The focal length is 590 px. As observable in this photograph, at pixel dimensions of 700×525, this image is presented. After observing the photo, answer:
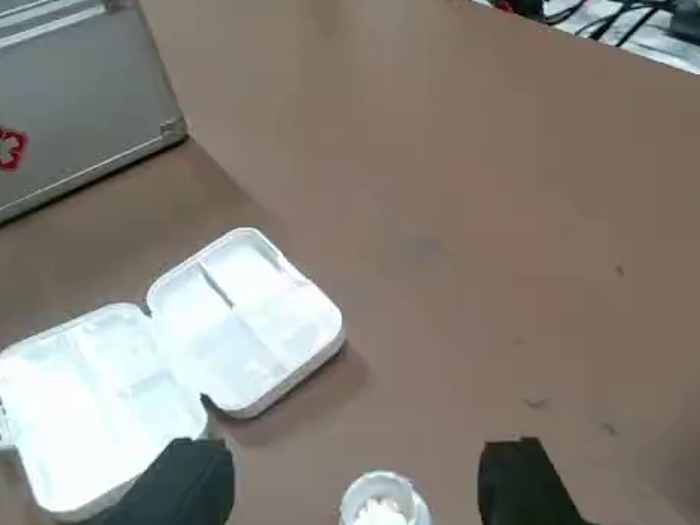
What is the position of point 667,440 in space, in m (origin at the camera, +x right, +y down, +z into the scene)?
(0.141, 0.080, 0.249)

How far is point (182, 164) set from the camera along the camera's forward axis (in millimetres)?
461

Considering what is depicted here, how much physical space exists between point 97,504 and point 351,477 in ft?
0.350

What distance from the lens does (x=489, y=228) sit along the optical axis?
36.3 cm

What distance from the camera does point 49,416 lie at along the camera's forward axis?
0.944ft

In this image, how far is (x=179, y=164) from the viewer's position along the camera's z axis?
0.462 meters

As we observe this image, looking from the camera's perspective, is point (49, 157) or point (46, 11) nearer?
point (46, 11)

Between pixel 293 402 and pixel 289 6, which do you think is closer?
pixel 293 402

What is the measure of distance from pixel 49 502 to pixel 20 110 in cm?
26.3

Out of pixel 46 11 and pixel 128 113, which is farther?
pixel 128 113

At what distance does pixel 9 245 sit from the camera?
41.7 centimetres

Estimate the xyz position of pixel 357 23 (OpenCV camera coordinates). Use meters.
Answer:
(0.009, -0.247, 0.609)

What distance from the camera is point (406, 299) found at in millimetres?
331

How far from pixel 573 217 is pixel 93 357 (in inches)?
11.29

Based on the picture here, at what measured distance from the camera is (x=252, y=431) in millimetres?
285

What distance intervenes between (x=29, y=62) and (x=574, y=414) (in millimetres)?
384

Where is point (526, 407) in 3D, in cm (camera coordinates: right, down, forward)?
(8.4, 6.9, 27.2)

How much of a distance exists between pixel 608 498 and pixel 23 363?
0.939 feet

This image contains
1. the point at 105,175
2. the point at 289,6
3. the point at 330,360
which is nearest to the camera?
the point at 330,360

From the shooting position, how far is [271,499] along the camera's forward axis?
0.259 m

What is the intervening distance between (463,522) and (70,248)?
1.015ft

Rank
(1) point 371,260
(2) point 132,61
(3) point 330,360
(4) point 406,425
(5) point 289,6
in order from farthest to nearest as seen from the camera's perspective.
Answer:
(5) point 289,6, (2) point 132,61, (1) point 371,260, (3) point 330,360, (4) point 406,425

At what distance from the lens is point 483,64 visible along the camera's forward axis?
51.5 centimetres
